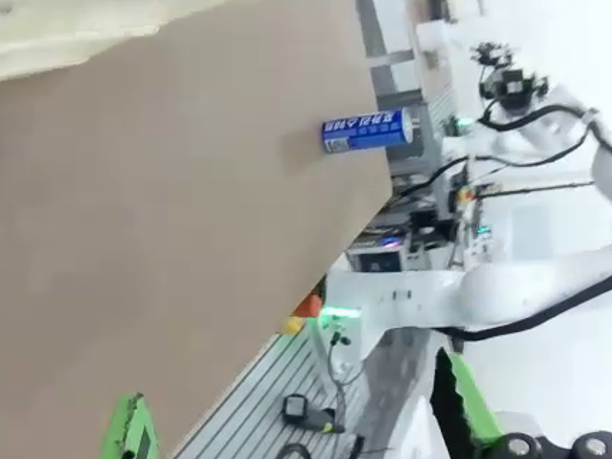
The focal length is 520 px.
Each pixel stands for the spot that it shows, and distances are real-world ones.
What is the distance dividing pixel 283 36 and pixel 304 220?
261 mm

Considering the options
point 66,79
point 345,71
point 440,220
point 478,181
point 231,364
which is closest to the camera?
point 66,79

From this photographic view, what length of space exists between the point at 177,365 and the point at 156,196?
153mm

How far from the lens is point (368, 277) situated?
1006 millimetres

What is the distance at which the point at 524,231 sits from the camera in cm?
299.6

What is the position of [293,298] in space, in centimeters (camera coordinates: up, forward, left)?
(-8.8, 65.7, 1.6)

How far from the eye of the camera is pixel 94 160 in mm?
373

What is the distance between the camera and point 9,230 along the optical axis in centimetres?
29.9

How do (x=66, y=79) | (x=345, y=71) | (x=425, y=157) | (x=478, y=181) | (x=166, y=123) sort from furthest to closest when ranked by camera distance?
(x=478, y=181)
(x=425, y=157)
(x=345, y=71)
(x=166, y=123)
(x=66, y=79)

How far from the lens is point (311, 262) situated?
713 mm

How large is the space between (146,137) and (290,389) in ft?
2.02

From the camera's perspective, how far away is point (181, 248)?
0.46 meters

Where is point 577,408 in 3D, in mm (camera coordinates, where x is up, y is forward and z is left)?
(-1144, 2965, -1816)

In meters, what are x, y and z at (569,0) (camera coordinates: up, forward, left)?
(1.640, 3.130, -1.907)

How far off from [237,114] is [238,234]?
135 millimetres

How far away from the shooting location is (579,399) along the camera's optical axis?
3018 mm

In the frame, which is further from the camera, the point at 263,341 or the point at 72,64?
the point at 263,341

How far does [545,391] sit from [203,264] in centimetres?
341.6

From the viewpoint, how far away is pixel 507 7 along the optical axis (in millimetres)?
3361

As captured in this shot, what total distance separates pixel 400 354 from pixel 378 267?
3.751ft

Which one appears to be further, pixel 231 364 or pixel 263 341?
pixel 263 341

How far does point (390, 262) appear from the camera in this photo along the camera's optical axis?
3.01 metres

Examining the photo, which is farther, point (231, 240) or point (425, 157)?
point (425, 157)
